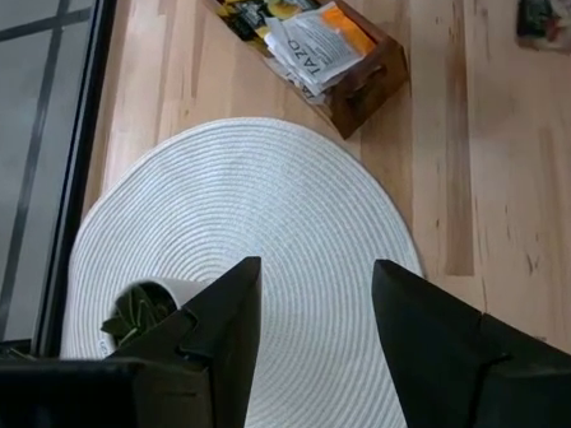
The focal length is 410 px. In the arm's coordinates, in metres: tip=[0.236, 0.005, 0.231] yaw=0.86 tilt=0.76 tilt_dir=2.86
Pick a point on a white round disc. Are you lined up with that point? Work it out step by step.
White round disc: at (246, 231)
Where the gripper would land if it went straight down: (412, 324)
Gap right in the image ≈ -0.140 m
Gap up in the image ≈ 0.087 m
Image right, in the arm's axes = (cos(yaw), sin(yaw)) = (cos(0.86), sin(0.86)) = (0.652, 0.758)
Image up, in the arm's axes = (-sin(yaw), cos(yaw)) = (-0.758, 0.652)
Move = gap right × image right + gap up × image up = -0.140 × (0.652, 0.758) + 0.087 × (-0.758, 0.652) = (-0.157, -0.049) m
Target = tip + move = (0.236, 0.005) + (-0.157, -0.049) = (0.079, -0.044) m
Length of the move = √((-0.157)² + (-0.049)²) = 0.164 m
Lined up (within 0.02 m)? 0.164 ≥ 0.02, so no
